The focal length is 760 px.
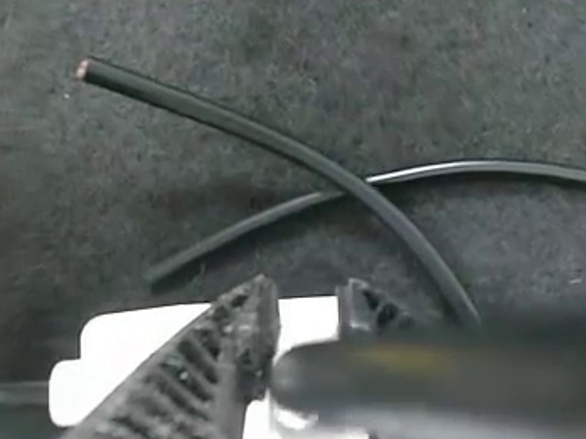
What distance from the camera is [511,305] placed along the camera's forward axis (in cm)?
14.5

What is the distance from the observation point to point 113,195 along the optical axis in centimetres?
15.8

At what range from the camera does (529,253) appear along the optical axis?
14.5 centimetres

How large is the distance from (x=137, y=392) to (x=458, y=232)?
7.1 centimetres

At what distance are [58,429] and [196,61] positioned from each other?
78 millimetres

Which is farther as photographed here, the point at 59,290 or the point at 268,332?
the point at 59,290

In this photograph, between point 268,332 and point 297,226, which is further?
point 297,226

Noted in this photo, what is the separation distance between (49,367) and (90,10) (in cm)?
7.3

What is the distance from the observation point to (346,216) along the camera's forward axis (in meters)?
0.151

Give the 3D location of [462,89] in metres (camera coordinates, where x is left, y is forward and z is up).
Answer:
(-0.034, 0.150, 0.026)

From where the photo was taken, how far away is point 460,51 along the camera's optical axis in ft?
0.494

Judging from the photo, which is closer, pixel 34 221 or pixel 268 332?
pixel 268 332

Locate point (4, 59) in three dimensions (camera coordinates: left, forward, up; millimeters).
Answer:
(59, 164, 33)

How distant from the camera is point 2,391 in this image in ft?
0.514

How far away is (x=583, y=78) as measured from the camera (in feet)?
0.481

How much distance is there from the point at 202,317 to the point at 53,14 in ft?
0.262

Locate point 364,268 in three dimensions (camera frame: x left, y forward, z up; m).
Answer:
(-0.014, 0.149, -0.010)

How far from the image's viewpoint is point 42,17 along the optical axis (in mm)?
163

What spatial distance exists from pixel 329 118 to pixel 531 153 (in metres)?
0.041

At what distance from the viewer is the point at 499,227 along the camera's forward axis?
0.480 ft

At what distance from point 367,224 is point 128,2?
0.068 meters
